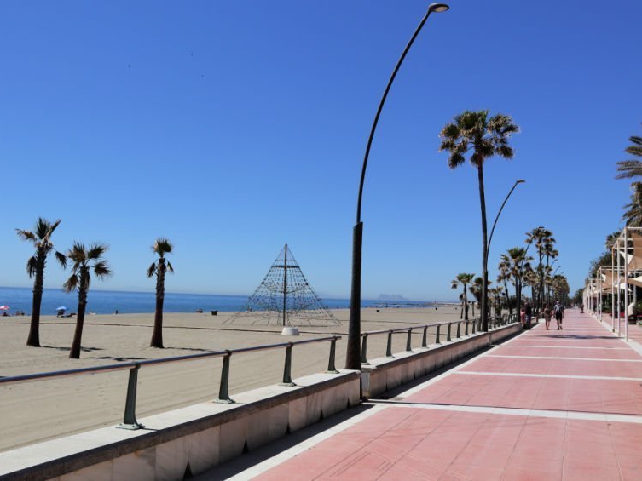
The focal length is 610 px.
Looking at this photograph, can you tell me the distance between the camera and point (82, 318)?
24.3 meters

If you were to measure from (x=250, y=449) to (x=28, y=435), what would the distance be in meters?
5.02

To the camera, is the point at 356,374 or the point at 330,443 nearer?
the point at 330,443

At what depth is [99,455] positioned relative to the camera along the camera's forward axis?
182 inches

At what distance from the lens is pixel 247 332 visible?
4004 cm

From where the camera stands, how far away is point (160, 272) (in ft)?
98.3

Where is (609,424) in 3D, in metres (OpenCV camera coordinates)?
(4.13, 2.64, 8.65)

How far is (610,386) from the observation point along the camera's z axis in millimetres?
12754

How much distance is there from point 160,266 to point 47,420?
62.8 ft

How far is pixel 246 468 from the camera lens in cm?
623

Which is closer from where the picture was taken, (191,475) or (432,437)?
(191,475)

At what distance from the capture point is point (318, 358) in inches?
695

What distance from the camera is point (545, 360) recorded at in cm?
1858

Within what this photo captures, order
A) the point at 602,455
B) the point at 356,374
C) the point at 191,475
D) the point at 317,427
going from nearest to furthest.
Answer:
the point at 191,475 < the point at 602,455 < the point at 317,427 < the point at 356,374

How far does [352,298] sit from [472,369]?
21.5 feet

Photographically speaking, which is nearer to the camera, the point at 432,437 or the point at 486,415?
the point at 432,437

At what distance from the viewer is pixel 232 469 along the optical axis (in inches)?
244

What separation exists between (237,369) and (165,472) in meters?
5.93

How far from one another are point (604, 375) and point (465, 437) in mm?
8549

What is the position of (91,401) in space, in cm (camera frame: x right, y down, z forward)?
(-311, 218, 826)

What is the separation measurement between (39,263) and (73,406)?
18.1 m

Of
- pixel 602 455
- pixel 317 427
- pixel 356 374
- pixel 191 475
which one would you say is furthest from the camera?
pixel 356 374

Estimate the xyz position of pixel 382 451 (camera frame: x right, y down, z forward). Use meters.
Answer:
(0.70, 2.41, 6.91)
